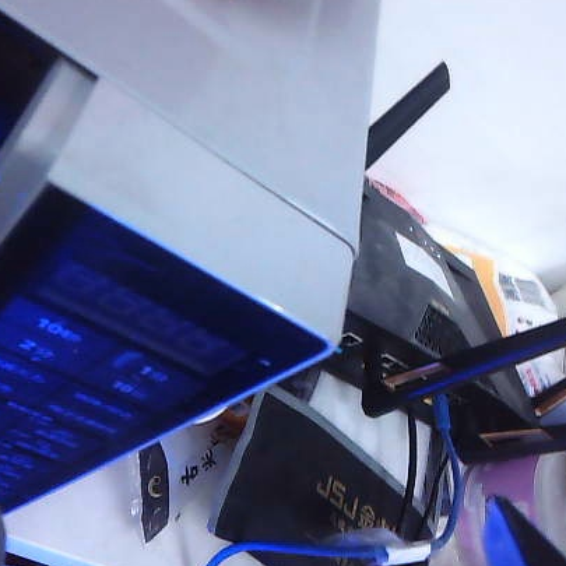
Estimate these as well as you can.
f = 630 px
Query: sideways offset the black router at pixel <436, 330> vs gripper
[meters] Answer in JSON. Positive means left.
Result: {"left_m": -0.104}
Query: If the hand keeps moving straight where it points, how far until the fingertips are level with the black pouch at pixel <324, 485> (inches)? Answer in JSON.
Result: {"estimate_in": 8.3}
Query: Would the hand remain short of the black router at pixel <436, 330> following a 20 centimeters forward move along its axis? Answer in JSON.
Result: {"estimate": true}
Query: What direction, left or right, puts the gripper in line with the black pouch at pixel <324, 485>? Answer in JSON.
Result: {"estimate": "right"}
